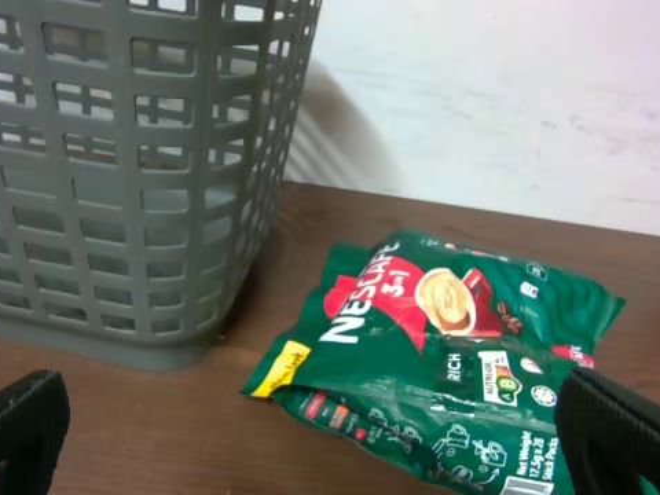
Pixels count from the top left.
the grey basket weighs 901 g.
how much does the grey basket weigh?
the grey basket weighs 901 g.

Please report the distance between the lens and the spot at pixel (638,226).
0.643 meters

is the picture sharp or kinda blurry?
it's a bit soft, but still clear enough to make out the main things.

From the camera's point of view, how much farther is the spot at pixel (583,32) than the green Nescafe packet at (457,365)?
0.256 meters

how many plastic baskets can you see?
just one

Find the real distance, not the image one, between the spot at pixel (124,118) and the green Nescafe packet at (457,365).
0.218 meters

The spot at pixel (162,450): more than 0.1 meters from the lens or not? Answer yes or no.
yes

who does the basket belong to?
can't tell from the photo

